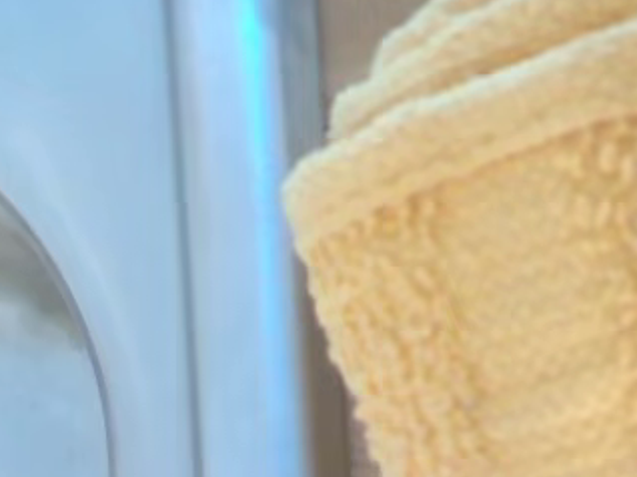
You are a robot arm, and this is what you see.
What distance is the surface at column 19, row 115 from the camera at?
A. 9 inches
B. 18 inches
A

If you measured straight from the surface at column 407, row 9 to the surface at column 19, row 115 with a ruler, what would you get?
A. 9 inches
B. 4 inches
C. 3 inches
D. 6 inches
C

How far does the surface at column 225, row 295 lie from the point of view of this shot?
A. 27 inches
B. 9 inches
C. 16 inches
B

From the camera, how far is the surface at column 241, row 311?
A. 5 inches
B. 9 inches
B

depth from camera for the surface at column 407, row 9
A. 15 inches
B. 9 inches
B

